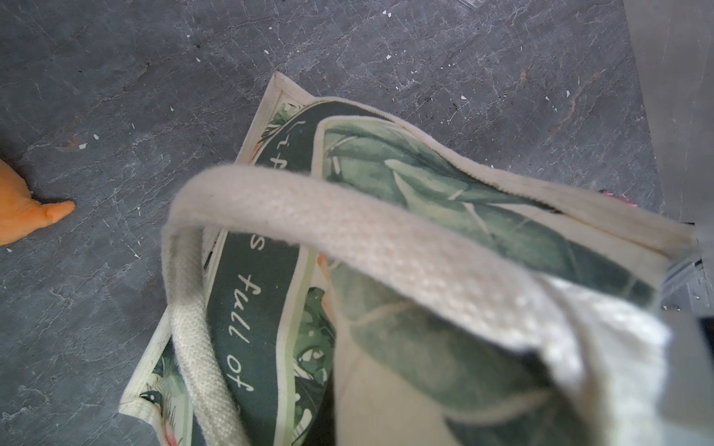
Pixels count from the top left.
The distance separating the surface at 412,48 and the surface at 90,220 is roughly 16 inches.
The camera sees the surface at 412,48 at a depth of 13 inches.
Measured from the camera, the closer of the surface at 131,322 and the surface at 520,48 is the surface at 131,322.
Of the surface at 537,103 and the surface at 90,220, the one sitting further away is the surface at 537,103.
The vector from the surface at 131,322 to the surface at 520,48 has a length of 24 inches.
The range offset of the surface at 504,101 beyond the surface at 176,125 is 4 inches.
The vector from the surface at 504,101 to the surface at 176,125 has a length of 17 inches.
